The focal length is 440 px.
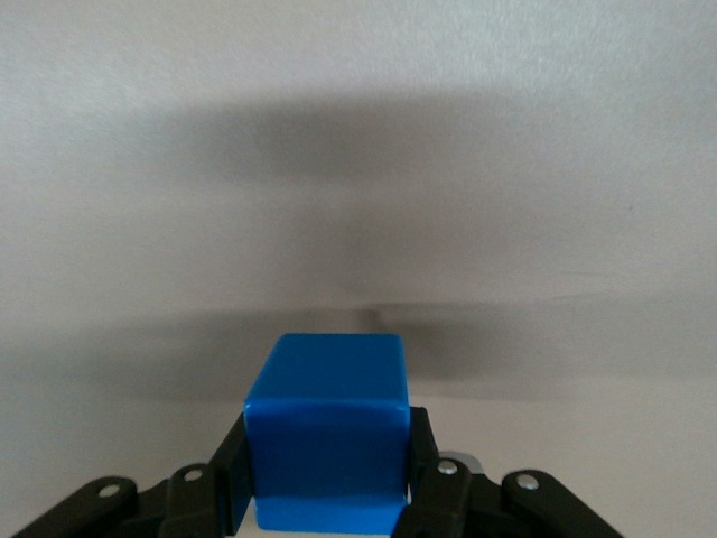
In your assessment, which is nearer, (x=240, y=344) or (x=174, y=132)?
(x=174, y=132)

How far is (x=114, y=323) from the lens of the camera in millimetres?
221

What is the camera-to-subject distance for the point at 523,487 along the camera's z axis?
10.4 centimetres

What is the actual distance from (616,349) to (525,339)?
3.9 centimetres

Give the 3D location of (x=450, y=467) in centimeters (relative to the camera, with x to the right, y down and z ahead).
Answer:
(2.4, 5.2, 11.4)

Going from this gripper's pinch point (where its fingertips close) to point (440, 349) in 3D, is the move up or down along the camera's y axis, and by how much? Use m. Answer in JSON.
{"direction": "up", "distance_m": 0.024}

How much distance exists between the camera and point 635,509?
0.222 metres

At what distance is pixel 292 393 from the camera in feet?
0.435

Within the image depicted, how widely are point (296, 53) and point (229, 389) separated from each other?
0.164 m

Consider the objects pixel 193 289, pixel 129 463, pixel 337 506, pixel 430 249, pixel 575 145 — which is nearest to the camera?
pixel 337 506

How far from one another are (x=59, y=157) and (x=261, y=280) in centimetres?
10.4

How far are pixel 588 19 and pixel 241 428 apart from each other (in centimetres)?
18.0

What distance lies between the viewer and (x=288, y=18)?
158 mm

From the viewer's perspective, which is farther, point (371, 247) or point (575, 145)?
point (371, 247)

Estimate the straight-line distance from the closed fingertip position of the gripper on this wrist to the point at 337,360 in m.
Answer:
0.030

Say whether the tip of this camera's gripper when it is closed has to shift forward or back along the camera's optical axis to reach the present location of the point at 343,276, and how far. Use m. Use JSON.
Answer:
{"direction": "forward", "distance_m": 0.030}

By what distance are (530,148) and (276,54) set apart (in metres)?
0.103

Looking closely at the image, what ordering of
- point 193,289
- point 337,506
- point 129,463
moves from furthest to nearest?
point 129,463
point 193,289
point 337,506

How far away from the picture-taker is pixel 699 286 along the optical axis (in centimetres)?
17.5

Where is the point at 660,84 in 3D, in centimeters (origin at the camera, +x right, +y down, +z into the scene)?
(10.5, -6.5, 15.0)

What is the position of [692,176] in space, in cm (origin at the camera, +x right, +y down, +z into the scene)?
(12.3, -3.5, 16.0)

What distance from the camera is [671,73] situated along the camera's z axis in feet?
0.487

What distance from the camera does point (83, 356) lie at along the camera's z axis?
0.232 metres

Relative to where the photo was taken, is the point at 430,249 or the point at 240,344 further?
the point at 240,344

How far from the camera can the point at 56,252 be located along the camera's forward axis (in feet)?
0.687

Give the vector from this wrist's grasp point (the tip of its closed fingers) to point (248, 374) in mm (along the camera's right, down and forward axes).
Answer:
(-47, -6, 58)

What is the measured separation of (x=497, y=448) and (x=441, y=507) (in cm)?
14.0
